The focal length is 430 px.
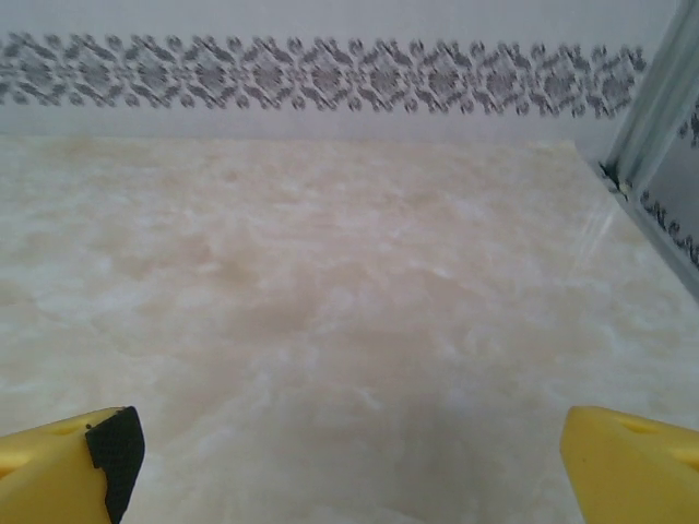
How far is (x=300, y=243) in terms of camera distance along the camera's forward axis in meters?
0.35

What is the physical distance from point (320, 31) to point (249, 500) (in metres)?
0.40

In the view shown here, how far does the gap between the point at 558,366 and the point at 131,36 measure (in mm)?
470

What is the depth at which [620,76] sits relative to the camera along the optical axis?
430 millimetres

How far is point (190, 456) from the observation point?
0.22 metres

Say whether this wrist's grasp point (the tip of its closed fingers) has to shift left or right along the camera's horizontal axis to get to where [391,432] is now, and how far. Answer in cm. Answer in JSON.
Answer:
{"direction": "right", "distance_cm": 2.2}

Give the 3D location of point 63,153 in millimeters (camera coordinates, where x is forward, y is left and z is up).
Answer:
(450, 302, 120)

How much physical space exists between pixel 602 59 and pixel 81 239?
0.51 meters

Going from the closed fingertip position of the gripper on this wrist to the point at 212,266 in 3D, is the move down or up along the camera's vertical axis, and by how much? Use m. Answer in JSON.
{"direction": "up", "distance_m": 0.035}

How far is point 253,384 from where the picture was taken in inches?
9.89

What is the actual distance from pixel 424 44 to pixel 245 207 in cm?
23.5

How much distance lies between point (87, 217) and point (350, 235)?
0.23 m

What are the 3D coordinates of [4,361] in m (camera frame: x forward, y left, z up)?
(0.259, 0.210, -0.058)

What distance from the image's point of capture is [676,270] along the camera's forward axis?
1.120 feet

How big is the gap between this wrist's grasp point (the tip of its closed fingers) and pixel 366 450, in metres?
0.14

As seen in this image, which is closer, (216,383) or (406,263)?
(216,383)

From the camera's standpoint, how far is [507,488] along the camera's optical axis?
21.0 centimetres

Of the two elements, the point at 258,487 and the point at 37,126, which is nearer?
the point at 258,487

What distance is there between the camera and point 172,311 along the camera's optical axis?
29.2 cm

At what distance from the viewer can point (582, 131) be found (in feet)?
1.54

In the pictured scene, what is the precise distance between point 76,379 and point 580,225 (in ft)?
1.29

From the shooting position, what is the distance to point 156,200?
388 millimetres

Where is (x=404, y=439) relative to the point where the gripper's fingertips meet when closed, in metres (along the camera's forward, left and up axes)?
(0.135, -0.029, -0.057)

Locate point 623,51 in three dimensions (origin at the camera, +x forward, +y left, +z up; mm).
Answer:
(415, -267, 210)

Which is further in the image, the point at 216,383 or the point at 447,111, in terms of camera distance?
the point at 447,111

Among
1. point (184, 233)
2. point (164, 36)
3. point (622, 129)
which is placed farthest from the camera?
point (622, 129)

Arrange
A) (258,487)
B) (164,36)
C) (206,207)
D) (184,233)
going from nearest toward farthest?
(258,487), (184,233), (206,207), (164,36)
